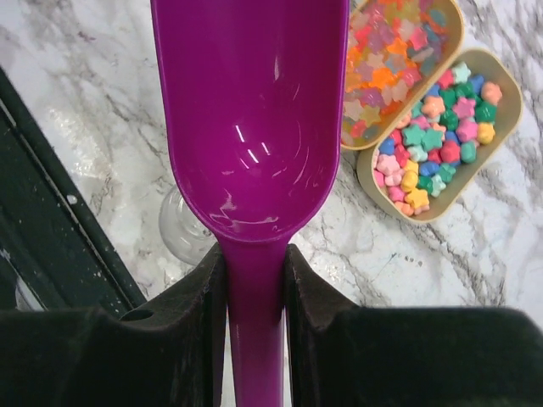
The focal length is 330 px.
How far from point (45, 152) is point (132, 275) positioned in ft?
0.46

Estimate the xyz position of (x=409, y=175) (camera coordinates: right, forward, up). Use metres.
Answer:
(0.138, 0.337, 0.030)

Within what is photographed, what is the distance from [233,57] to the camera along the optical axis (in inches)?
4.29

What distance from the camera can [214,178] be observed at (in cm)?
11.7

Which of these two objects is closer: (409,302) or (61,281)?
(61,281)

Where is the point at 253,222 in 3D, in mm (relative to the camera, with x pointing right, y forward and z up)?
(-7, 116, -6)

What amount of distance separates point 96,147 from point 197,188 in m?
0.24

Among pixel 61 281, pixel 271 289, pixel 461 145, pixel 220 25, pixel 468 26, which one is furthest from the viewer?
pixel 468 26

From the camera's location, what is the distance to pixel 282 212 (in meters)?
0.12

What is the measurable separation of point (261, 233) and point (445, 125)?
1.060ft

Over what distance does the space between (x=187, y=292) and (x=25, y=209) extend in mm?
293

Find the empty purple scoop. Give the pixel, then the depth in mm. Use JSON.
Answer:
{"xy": [246, 127], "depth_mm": 118}

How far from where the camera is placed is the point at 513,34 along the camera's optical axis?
389 mm

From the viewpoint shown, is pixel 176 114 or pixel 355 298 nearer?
pixel 176 114

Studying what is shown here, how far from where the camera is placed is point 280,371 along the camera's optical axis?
144 millimetres

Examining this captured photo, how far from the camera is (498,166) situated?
0.39 meters

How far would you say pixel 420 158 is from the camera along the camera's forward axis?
352 mm

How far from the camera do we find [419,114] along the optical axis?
1.147 ft
